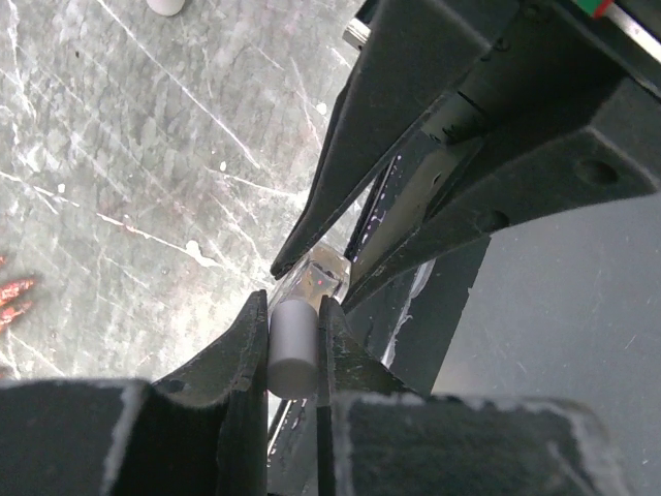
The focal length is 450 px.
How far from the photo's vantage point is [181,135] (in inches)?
15.75

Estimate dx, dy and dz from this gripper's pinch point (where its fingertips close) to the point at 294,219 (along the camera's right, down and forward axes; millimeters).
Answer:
(-23, -44, 262)

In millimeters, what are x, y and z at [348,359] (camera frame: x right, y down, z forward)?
(4, 22, 89)

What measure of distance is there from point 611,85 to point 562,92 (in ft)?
0.04

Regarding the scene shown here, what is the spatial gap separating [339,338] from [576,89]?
0.235ft

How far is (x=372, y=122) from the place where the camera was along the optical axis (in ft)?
0.37

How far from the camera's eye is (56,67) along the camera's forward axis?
0.39 m

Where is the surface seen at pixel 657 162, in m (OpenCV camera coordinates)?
(0.060, -0.016, 0.083)

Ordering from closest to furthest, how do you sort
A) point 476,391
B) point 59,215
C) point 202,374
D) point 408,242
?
point 202,374
point 408,242
point 59,215
point 476,391

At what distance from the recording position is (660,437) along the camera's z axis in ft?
1.49

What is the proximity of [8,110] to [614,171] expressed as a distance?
1.507 feet

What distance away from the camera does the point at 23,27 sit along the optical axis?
38.4cm

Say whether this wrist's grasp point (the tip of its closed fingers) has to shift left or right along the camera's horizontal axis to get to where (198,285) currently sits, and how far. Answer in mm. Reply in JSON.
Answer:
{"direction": "left", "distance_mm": 109}

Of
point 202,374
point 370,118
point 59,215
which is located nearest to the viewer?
point 202,374

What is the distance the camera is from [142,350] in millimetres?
392

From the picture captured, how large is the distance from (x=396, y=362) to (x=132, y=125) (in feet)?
1.06

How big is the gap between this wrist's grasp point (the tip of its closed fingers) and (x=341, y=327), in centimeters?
4.1

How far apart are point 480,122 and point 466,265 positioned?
32.8 centimetres

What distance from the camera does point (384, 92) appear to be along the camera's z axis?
0.337 ft

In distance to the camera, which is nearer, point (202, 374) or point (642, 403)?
point (202, 374)

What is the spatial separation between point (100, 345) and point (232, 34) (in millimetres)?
305

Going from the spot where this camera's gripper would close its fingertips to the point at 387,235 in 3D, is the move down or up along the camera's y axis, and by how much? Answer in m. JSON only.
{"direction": "up", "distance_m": 0.023}

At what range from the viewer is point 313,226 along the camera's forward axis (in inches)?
5.83

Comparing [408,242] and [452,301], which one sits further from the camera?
[452,301]

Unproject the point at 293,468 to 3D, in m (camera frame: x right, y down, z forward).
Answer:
(-0.034, 0.203, 0.408)

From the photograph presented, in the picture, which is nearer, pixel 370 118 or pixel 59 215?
pixel 370 118

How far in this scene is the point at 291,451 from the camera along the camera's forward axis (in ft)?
1.34
